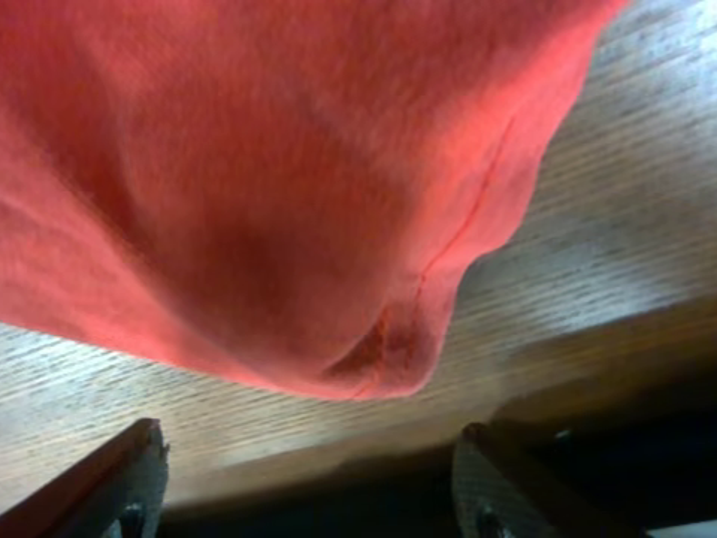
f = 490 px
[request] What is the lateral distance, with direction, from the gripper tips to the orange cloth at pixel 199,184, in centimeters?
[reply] 1.9 cm left
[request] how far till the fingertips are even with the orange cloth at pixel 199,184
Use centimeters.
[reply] ~1.1 cm
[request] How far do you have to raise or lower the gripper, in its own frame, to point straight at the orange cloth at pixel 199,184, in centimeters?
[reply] 4.9 cm up
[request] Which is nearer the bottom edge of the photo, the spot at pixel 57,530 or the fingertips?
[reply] the spot at pixel 57,530
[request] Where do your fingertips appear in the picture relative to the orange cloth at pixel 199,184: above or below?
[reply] below
